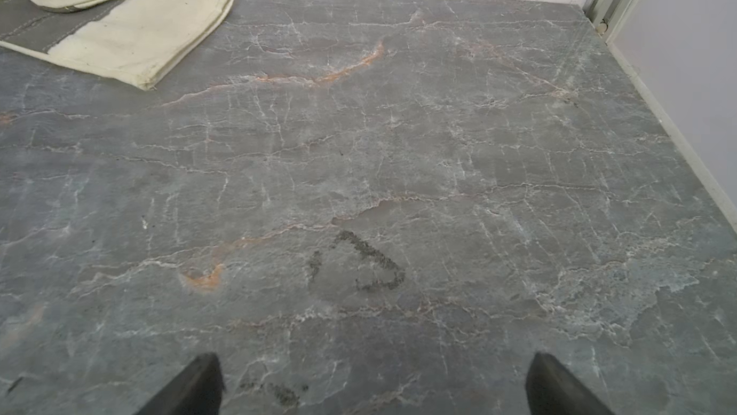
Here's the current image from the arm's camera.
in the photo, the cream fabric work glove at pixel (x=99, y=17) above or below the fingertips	above
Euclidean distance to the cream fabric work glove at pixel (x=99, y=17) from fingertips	0.345 m
